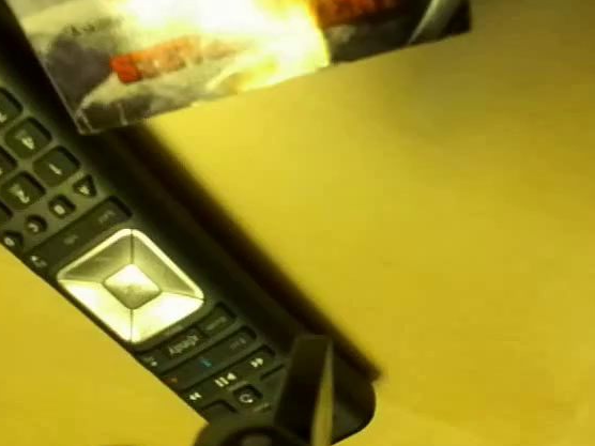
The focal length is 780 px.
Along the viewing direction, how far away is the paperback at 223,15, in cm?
19.1
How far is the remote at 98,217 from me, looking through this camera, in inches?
8.8
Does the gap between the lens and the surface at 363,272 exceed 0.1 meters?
Yep.
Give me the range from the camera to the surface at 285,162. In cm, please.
24.3
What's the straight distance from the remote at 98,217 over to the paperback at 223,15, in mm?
69
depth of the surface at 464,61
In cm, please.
22.3
